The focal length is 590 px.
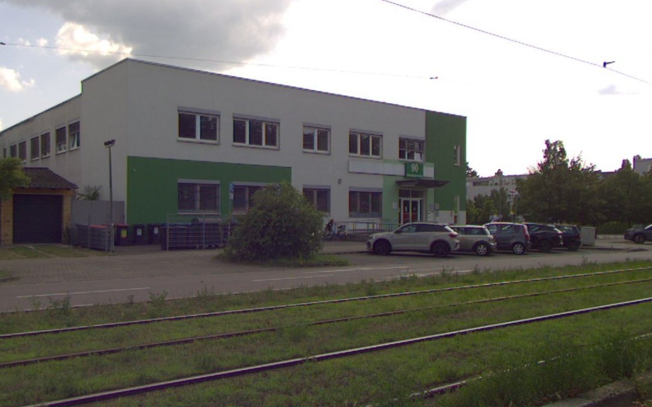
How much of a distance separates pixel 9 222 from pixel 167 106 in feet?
32.8

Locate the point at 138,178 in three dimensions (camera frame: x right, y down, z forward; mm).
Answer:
(-9679, -1242, 29715)

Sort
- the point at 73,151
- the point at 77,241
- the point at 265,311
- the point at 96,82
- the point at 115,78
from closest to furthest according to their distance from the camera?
the point at 265,311, the point at 77,241, the point at 115,78, the point at 96,82, the point at 73,151

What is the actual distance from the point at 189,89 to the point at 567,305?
82.8 feet

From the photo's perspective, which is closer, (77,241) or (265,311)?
(265,311)

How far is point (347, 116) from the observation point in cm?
4045

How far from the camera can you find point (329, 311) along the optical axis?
9277mm

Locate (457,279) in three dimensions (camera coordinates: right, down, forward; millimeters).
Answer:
(2941, 1669, 14133)

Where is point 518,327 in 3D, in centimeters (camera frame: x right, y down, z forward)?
(253, 160, 842)

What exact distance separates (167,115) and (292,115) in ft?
29.3

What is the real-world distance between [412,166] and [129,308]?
37715mm

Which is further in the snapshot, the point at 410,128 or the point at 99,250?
the point at 410,128

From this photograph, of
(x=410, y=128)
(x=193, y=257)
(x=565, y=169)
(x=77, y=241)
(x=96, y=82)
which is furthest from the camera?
(x=565, y=169)

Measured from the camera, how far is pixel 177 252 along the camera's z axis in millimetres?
23282

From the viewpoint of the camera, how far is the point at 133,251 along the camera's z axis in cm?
2332

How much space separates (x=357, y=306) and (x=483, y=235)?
70.2ft

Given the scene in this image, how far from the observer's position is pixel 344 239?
33.5 metres

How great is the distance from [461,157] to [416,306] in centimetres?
4102

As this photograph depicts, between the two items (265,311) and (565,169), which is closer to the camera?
(265,311)

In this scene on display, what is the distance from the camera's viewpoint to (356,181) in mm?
41025

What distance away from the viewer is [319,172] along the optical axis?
3864cm

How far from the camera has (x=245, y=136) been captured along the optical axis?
34.7 meters

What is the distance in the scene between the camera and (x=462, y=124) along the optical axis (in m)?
49.5
